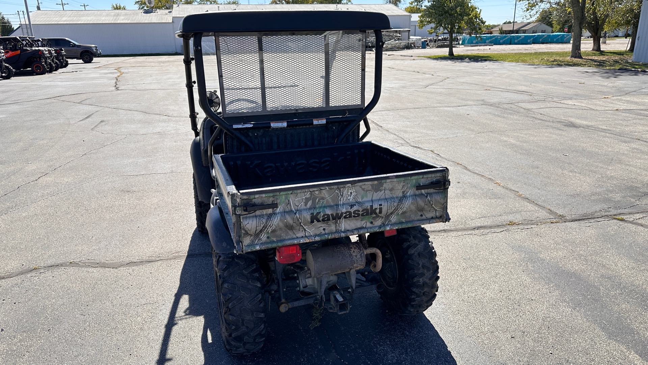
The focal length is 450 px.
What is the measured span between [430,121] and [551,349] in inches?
320

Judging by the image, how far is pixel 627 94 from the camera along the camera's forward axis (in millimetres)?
13883

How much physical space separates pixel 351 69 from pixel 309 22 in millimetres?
809

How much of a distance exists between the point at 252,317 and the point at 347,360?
0.71 m

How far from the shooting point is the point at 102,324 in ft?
10.9

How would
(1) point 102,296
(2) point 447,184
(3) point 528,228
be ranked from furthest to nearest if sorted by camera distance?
1. (3) point 528,228
2. (1) point 102,296
3. (2) point 447,184

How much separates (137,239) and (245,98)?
2101 millimetres

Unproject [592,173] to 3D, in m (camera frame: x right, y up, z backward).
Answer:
(4.00, 0.14, -6.67)

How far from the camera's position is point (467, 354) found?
2.99 m

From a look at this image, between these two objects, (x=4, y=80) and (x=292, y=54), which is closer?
(x=292, y=54)

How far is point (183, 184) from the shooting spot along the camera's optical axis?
644cm

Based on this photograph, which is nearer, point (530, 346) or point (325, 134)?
point (530, 346)

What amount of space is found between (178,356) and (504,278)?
2.74 m

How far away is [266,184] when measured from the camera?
12.2ft

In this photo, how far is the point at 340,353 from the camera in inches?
118

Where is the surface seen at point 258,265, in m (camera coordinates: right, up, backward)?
(-0.42, -0.53, -2.88)

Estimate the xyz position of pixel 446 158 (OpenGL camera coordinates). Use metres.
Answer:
(2.07, 0.40, -7.61)

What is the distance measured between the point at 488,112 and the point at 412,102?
2.48 meters

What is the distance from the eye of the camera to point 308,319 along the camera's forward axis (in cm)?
338

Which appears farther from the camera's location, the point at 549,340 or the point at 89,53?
the point at 89,53

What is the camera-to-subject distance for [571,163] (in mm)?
7156

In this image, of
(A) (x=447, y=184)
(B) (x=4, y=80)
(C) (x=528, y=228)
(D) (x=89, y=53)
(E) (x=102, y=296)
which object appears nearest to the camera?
(A) (x=447, y=184)

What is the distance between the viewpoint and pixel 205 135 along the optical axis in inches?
158
